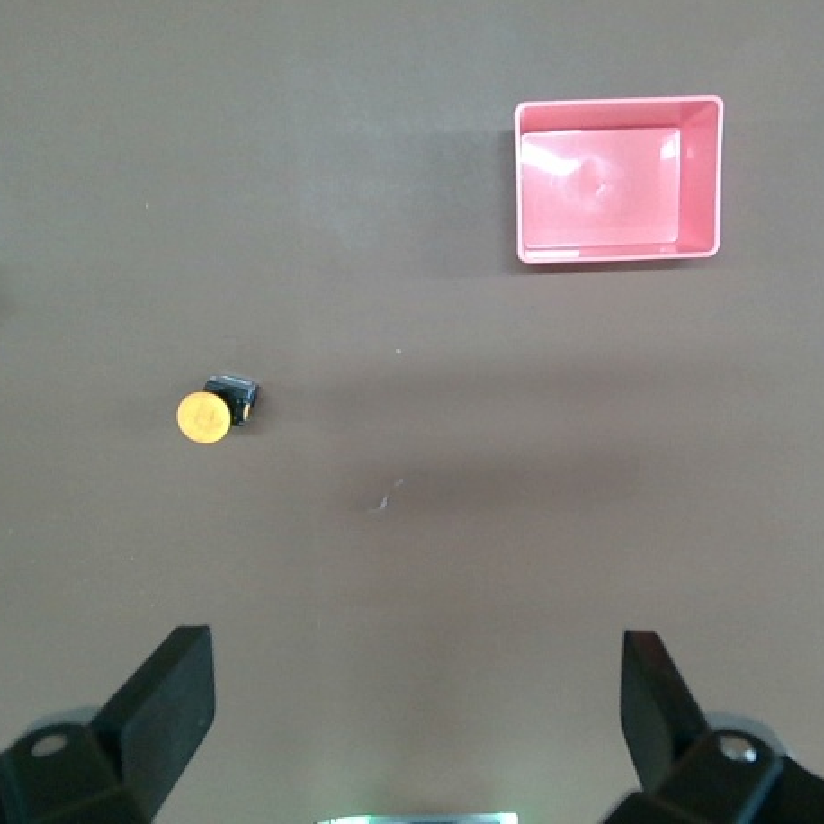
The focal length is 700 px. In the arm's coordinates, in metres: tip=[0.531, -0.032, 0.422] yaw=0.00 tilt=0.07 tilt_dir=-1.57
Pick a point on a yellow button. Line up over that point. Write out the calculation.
Yellow button: pixel (204, 414)
Going straight down, the gripper lands at: (452, 372)
Offset right in the image ≈ -0.181 m
Offset up in the image ≈ -0.018 m
Image right, in the arm's axes = (cos(yaw), sin(yaw)) = (cos(0.00), sin(0.00)) = (1.000, 0.000)
Image up, in the arm's axes = (-sin(yaw), cos(yaw)) = (0.000, 1.000)
Move = offset right × image right + offset up × image up = -0.181 × (1.000, 0.000) + (-0.018) × (0.000, 1.000) = (-0.181, -0.018) m
New position = tip + move = (0.531, -0.032) + (-0.181, -0.018) = (0.350, -0.050) m
Distance to move = √((-0.181)² + (-0.018)²) = 0.182 m
Already lined up (within 0.02 m)? 0.182 ≥ 0.02, so no
